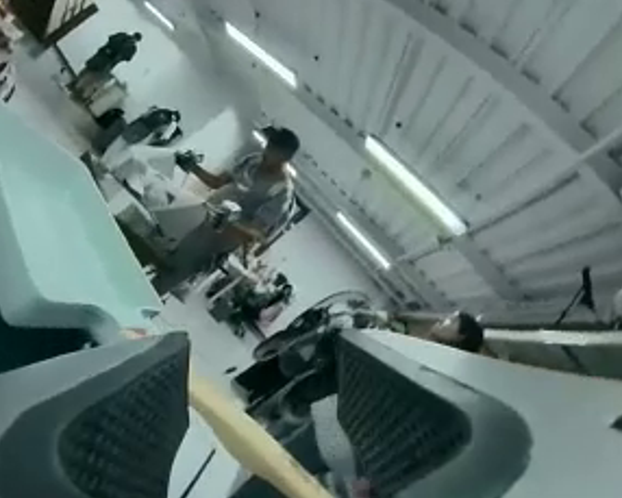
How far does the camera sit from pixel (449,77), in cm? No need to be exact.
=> Approx. 214 centimeters
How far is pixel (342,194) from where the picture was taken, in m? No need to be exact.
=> Approx. 4.92 meters
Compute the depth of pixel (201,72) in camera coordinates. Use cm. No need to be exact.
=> Approx. 404 centimeters
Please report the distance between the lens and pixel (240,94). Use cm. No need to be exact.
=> Approx. 412 centimeters
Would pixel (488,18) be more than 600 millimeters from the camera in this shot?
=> Yep
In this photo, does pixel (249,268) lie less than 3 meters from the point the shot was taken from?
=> Nope
